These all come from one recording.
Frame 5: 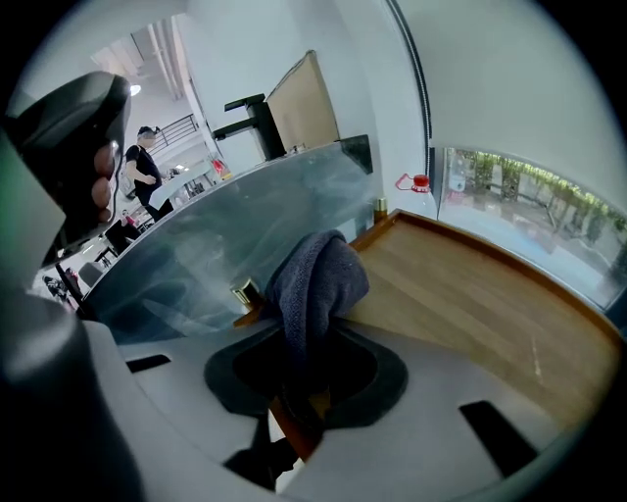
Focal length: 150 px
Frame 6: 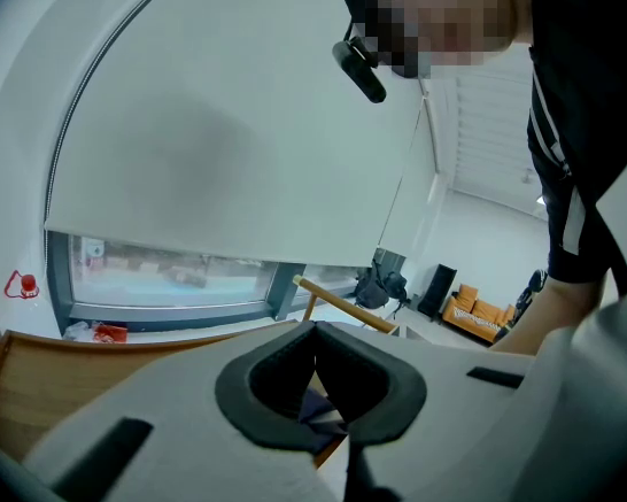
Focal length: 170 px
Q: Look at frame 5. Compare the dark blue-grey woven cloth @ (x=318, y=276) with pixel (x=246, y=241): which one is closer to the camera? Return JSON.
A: {"result": "dark blue-grey woven cloth @ (x=318, y=276)"}
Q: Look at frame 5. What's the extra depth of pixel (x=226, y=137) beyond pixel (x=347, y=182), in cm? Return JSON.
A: {"result_cm": 7.1}
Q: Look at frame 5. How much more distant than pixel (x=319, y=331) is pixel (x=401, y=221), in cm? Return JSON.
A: {"result_cm": 14.5}
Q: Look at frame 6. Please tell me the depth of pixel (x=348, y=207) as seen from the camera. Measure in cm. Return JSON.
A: {"result_cm": 90.3}
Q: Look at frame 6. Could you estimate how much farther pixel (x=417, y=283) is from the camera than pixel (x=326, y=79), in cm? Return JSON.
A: {"result_cm": 281.3}
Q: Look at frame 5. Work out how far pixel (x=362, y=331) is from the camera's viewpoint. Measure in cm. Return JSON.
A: {"result_cm": 7.4}
